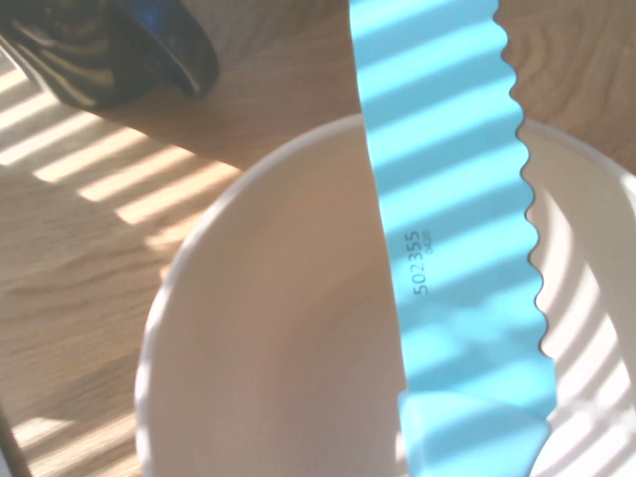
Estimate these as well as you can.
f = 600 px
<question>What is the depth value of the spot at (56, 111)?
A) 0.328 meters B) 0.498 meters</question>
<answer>A) 0.328 meters</answer>
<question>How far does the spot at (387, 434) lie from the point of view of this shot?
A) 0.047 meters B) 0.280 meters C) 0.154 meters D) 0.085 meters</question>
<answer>B) 0.280 meters</answer>
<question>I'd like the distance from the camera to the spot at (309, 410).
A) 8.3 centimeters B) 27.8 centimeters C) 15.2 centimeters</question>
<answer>B) 27.8 centimeters</answer>
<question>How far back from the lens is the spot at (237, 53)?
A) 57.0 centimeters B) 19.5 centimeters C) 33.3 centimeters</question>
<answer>C) 33.3 centimeters</answer>
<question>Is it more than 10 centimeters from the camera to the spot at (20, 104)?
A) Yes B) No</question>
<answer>A) Yes</answer>
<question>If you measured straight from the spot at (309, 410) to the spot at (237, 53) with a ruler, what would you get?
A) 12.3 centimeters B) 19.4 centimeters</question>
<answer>B) 19.4 centimeters</answer>
